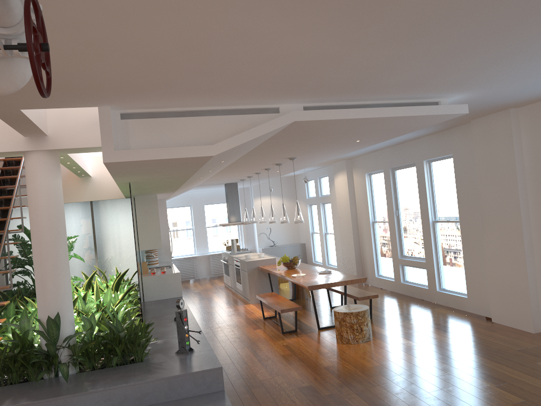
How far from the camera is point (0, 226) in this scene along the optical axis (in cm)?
644

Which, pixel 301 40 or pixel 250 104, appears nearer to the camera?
pixel 301 40

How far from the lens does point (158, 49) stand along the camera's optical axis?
2570 mm

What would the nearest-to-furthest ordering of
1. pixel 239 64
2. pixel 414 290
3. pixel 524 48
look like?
pixel 239 64 → pixel 524 48 → pixel 414 290

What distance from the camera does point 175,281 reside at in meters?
8.49

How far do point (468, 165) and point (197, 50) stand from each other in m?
5.11

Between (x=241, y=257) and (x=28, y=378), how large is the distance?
5.88 metres

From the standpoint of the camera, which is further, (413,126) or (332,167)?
(332,167)

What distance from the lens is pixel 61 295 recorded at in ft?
15.1

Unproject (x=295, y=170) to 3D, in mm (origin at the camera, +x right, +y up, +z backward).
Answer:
(496, 656, -9464)

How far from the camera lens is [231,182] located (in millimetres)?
11224

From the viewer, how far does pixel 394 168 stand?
8617mm

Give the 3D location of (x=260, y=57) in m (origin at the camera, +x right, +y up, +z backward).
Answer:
(-0.06, 0.89, -2.88)

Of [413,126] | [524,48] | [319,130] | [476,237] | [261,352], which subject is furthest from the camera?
[476,237]

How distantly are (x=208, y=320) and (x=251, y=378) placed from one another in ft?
10.4

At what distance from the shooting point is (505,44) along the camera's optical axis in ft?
10.1

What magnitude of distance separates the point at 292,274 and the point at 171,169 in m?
3.61

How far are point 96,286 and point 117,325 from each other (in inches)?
42.7

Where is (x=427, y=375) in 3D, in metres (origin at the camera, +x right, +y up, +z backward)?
(1.55, -1.70, -4.63)

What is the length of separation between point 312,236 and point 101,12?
37.2ft

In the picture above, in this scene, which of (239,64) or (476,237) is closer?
(239,64)

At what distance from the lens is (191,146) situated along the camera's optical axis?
3985 millimetres

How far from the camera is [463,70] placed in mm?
3638
